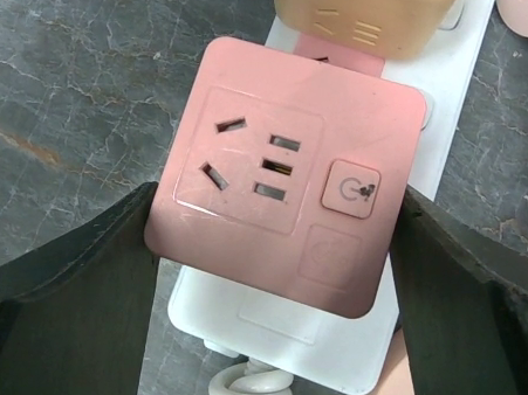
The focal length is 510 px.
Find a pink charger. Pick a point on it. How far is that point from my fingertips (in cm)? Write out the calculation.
Where the fingertips would meet: at (275, 192), depth: about 15.0 cm
Pink charger: at (285, 178), depth: about 12.6 cm
Ahead = object depth - fingertip depth = 12.6 - 15.0 = -2.4 cm
Right of the fingertips: about 0.3 cm
Down from the fingertips: about -0.6 cm
Distance = sqrt(ahead^2 + right^2 + down^2) = sqrt((-2.4)^2 + 0.3^2 + (-0.6)^2) = 2.5 cm
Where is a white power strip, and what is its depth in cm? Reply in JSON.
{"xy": [319, 345], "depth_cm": 17.5}
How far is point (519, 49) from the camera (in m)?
0.220
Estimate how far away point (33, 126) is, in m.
0.223
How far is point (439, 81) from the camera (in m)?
0.185
